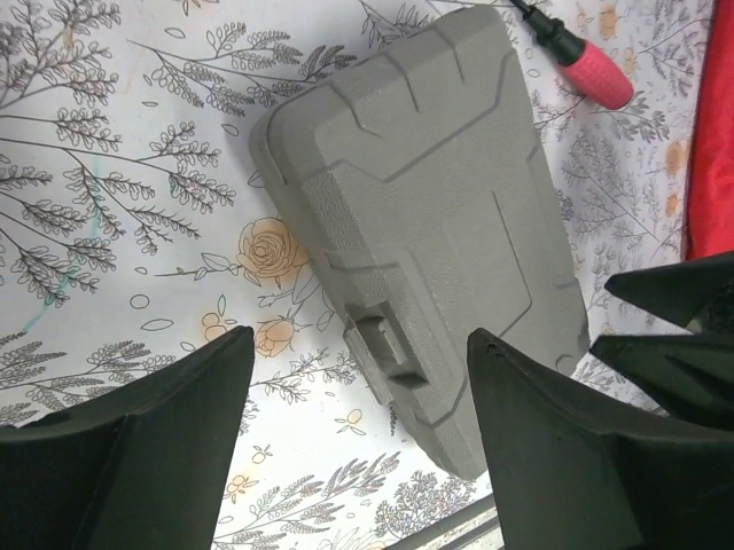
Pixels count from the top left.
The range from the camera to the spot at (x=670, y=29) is 34 centimeters.
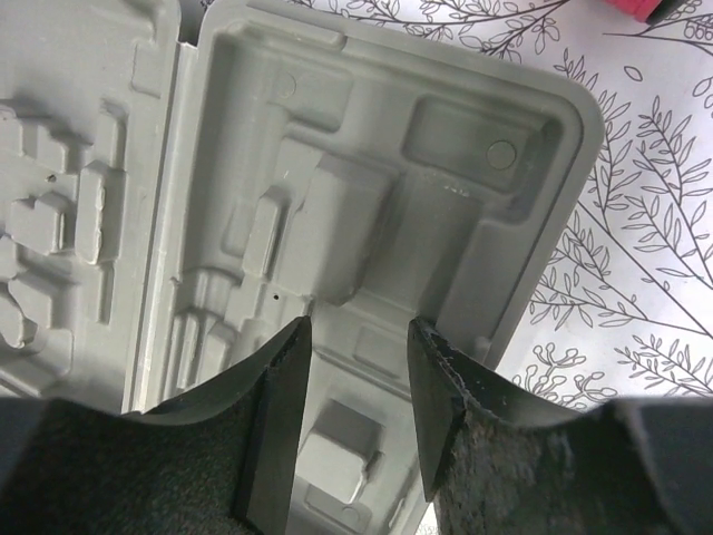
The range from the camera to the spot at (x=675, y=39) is 12 centimeters.
